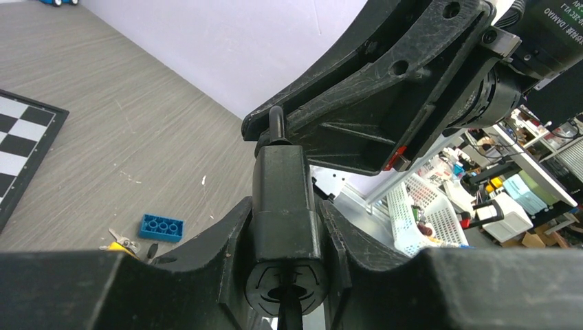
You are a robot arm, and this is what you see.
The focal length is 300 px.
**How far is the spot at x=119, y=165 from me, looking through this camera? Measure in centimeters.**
52.6 centimeters or so.

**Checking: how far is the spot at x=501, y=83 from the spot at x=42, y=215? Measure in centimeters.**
It's about 53.8 centimeters.

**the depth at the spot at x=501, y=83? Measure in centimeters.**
18.6 centimeters or so.

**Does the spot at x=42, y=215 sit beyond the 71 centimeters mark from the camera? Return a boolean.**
False

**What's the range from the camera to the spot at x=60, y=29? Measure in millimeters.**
Looks like 660 millimeters.

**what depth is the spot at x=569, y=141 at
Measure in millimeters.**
About 3987 millimeters.

